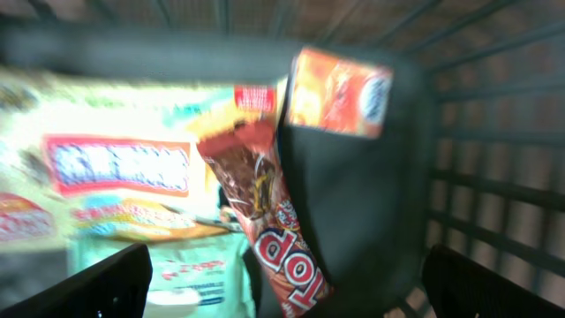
* **more distant: the spot at (319, 130) or the brown wrapper at pixel (264, 220):** spot at (319, 130)
* **the overlapping orange packet at pixel (340, 88) observed depth (mm):** 234
* **farther item, the spot at (46, 277) vs the spot at (412, 162):** spot at (412, 162)
* **the overlapping orange packet at pixel (340, 88) distance from the brown wrapper at pixel (264, 220) (mm):** 121
* **3D dist the spot at (319, 130) to the spot at (33, 238) (mm):** 220
* **the spot at (46, 157) depth (mm):** 189
